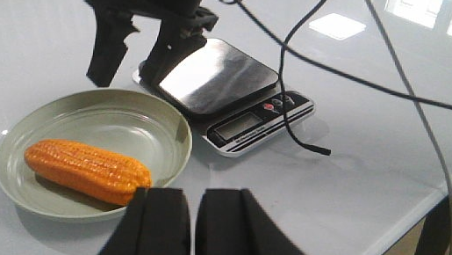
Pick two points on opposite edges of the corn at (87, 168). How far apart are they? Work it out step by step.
Physical size: about 4.6 cm
Edge pixels: (80, 193), (94, 146)
Size in the image = sqrt((94 - 80)^2 + (193 - 146)^2) = 49 px
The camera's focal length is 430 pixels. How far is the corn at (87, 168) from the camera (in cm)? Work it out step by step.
Depth = focal length * physical size / size in the image = 430 * 4.6 / 49 = 40.4 cm
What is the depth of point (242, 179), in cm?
44.3
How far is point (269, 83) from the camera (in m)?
0.517
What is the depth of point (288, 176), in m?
0.448
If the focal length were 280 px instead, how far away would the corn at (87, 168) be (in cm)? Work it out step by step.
Depth = focal length * physical size / size in the image = 280 * 4.6 / 49 = 26.3 cm
